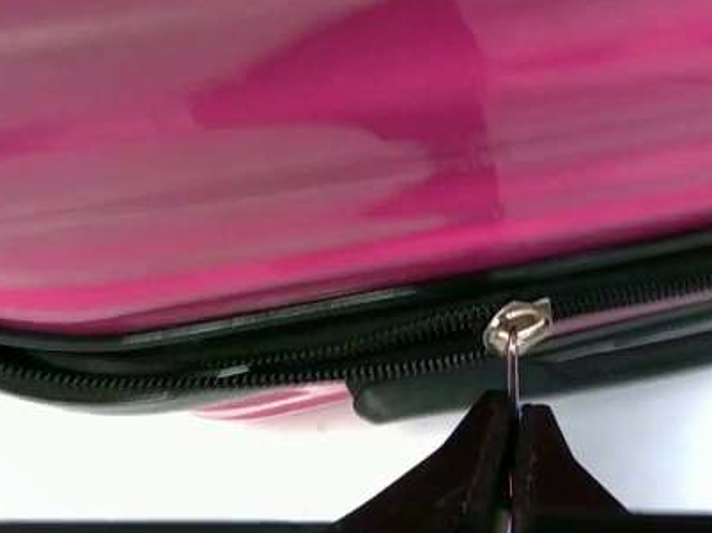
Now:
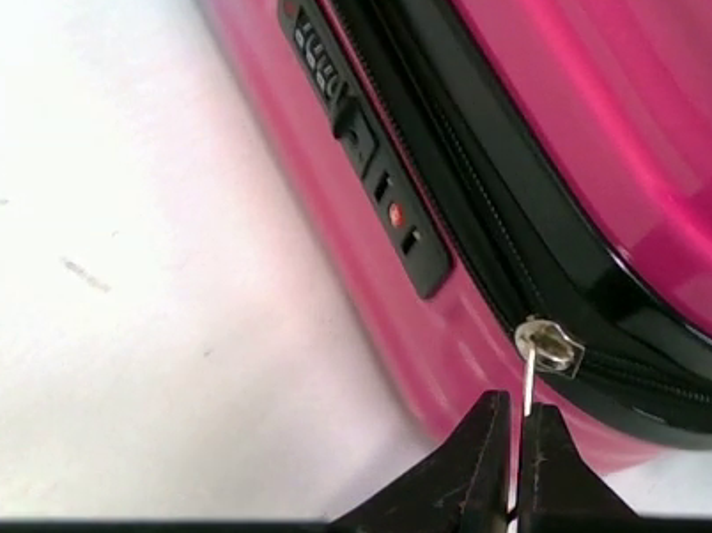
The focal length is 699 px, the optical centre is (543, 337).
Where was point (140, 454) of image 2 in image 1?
[33, 464]
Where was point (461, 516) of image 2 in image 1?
on the gripper
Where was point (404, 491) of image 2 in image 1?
on the gripper
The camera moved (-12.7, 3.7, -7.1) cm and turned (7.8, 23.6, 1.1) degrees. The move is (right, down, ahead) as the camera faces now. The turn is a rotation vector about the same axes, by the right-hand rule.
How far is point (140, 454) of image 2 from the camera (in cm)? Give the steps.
Match in image 1: (33, 464)
Lens distortion: too large to triangulate
Depth ≈ 20.7 cm
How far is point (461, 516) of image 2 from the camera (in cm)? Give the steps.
Match in image 1: it moves with the camera, so can't triangulate
Depth ≈ 8.3 cm
